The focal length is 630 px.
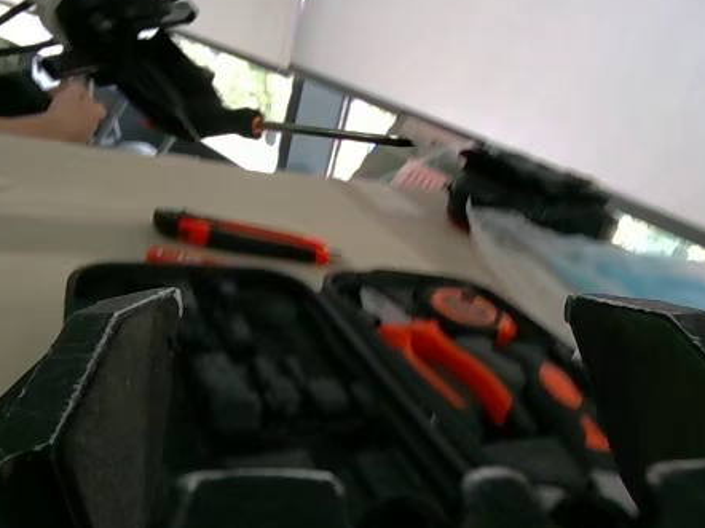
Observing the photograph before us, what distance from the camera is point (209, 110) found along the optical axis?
0.39 metres

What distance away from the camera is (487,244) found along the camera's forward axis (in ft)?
1.91

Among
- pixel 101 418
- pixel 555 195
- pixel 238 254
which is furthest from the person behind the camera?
pixel 555 195

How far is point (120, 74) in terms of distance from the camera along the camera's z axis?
358 mm

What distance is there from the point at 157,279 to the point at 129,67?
120 millimetres

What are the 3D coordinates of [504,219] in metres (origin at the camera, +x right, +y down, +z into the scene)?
(0.148, -0.044, 0.621)

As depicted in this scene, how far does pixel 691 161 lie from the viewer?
0.94 m

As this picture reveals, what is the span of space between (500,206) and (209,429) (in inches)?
19.72

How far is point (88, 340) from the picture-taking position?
7.0 centimetres

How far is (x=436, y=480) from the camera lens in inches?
9.96

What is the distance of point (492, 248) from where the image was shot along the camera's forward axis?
22.65 inches

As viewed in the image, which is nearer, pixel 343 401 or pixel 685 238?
pixel 343 401

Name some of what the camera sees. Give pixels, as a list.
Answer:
- screwdriver (308, 128)

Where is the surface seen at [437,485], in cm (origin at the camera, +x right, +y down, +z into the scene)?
(3.5, 8.9, 25.1)

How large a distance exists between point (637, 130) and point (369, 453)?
916 millimetres

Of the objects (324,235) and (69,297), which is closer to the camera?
(69,297)

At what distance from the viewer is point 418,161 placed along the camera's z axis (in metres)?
1.15
